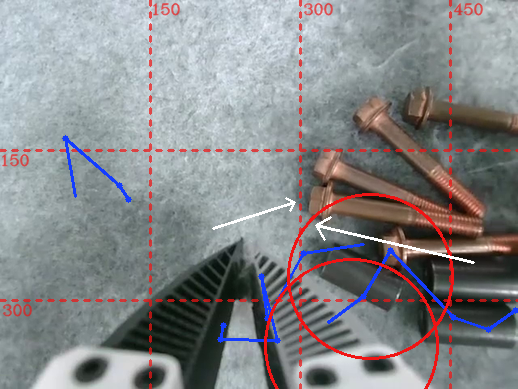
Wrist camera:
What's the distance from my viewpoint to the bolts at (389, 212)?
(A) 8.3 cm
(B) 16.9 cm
(B) 16.9 cm
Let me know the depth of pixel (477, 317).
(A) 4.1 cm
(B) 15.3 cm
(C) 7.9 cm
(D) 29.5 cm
(B) 15.3 cm
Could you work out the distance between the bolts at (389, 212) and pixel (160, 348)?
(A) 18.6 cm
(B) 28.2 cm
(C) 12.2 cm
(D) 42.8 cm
(C) 12.2 cm
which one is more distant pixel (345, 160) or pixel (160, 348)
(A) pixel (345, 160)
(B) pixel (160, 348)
(A) pixel (345, 160)
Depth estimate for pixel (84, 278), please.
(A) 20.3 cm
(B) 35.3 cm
(A) 20.3 cm
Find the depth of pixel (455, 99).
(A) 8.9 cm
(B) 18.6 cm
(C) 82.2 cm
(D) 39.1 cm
(B) 18.6 cm
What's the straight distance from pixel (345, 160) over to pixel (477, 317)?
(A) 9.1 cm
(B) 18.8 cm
(A) 9.1 cm
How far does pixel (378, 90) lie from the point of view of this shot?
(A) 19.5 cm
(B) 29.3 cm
(A) 19.5 cm
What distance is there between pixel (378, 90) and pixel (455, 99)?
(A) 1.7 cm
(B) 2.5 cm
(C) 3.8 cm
(C) 3.8 cm
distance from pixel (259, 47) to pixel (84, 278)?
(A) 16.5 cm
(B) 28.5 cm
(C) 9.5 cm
(A) 16.5 cm
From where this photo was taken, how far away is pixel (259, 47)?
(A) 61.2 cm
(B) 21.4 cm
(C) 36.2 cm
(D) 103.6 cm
(B) 21.4 cm
